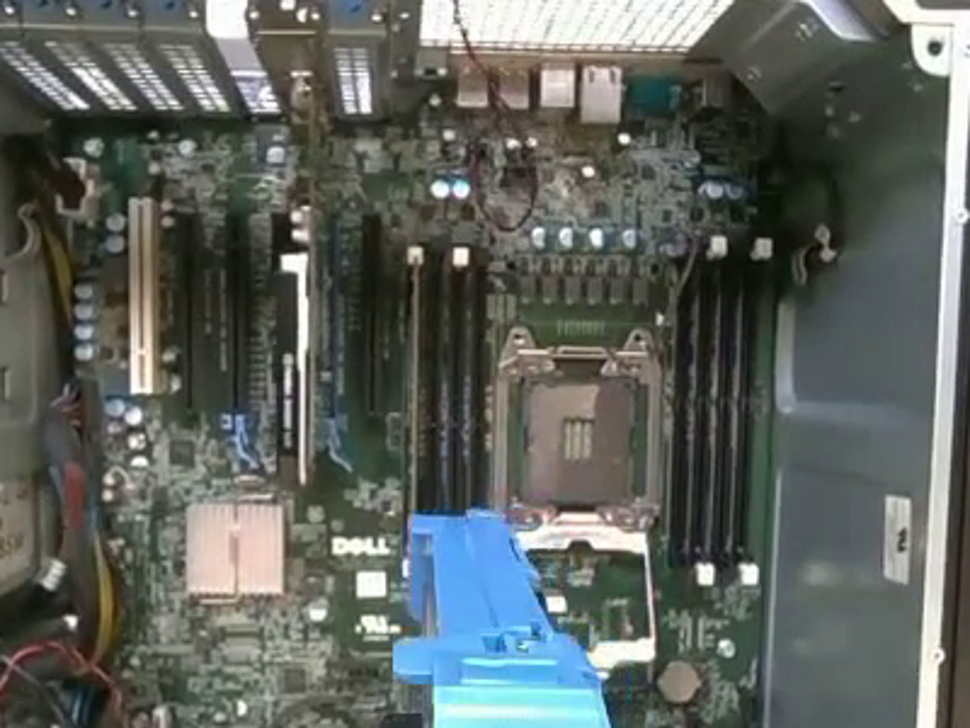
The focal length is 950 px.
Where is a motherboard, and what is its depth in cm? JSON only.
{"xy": [350, 328], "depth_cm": 42.9}
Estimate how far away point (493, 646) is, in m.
0.13
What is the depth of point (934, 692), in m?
0.30
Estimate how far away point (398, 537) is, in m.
0.44
